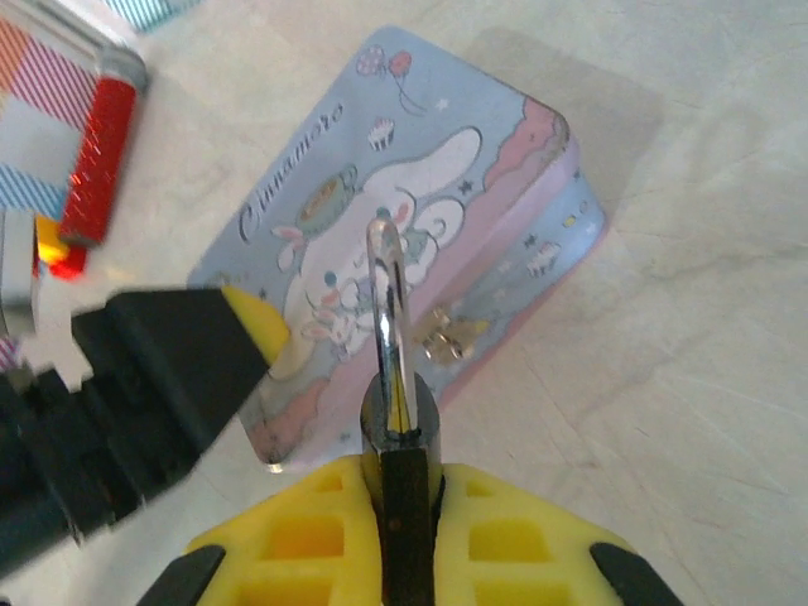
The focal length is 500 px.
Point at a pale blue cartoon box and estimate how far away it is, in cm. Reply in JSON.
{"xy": [417, 139], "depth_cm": 20.2}
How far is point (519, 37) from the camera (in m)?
0.282
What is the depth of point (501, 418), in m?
0.226
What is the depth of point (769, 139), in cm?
19.6
